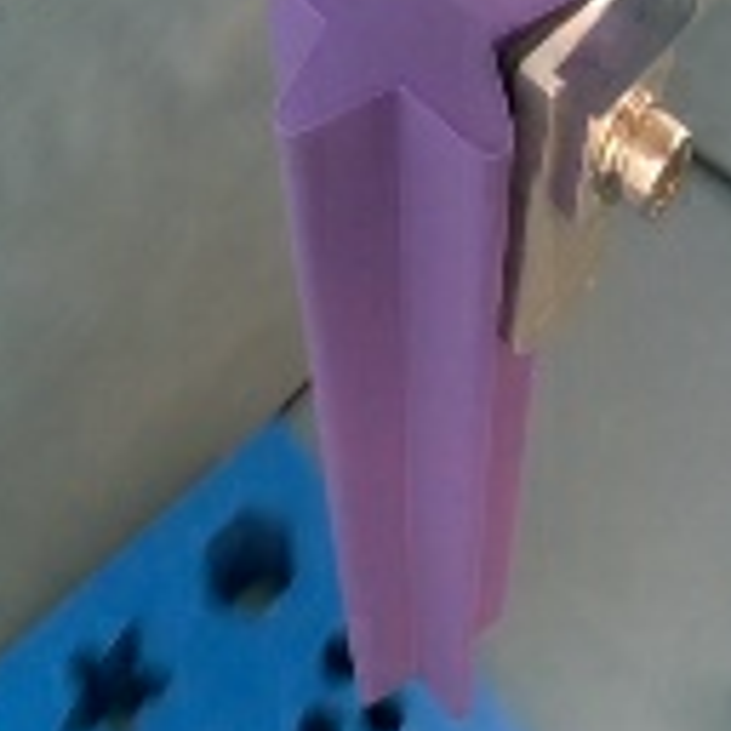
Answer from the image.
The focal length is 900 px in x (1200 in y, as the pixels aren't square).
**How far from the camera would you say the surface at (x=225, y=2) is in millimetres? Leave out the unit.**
477

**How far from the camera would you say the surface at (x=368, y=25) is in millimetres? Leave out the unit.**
121

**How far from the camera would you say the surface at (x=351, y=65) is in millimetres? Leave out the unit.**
117

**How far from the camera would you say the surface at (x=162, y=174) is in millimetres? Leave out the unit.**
458

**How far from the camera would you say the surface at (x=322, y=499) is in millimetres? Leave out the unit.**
412

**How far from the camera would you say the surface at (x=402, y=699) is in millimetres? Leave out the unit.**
364

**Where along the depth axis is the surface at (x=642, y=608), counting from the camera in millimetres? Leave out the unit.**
434

